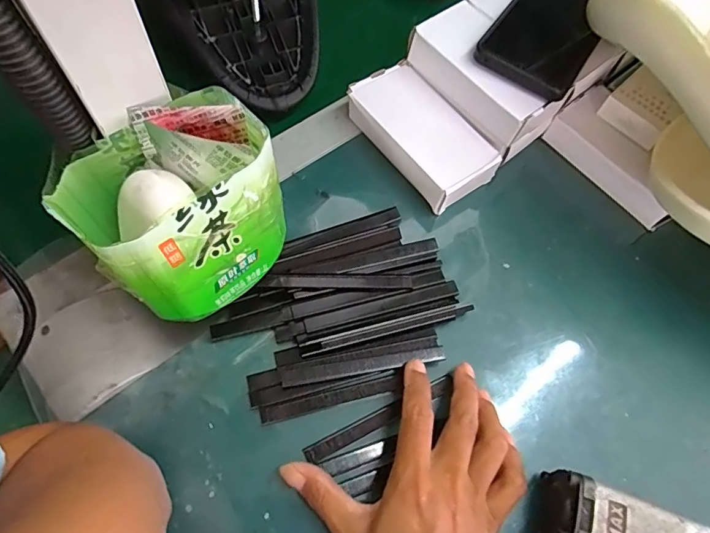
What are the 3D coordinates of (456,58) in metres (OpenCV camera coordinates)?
(0.081, -0.166, 0.379)

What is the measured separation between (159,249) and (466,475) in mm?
205

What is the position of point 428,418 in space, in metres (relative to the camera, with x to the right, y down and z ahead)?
(0.043, 0.089, 0.278)

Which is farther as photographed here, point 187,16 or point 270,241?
point 187,16

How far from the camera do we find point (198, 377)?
320 millimetres

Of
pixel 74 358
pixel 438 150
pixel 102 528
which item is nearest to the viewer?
pixel 102 528

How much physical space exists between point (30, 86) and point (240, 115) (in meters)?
0.09

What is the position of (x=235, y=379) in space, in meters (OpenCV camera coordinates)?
(-0.080, 0.076, 0.319)

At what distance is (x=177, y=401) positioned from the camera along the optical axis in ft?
1.02

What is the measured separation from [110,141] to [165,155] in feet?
0.09

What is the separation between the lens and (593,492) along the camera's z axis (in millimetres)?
264

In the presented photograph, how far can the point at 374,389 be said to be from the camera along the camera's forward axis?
1.047 ft

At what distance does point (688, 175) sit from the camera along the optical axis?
1.158 ft

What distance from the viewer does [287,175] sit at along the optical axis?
1.295 feet

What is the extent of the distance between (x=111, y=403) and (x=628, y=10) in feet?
1.34

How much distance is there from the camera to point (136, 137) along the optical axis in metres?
0.26

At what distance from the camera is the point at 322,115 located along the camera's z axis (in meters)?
0.43

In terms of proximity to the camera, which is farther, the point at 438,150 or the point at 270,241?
the point at 438,150

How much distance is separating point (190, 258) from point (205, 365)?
106 mm

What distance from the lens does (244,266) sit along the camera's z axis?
282mm

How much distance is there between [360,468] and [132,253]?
188 mm

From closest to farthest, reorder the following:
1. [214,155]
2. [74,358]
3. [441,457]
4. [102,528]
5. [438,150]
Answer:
[102,528] → [214,155] → [441,457] → [74,358] → [438,150]
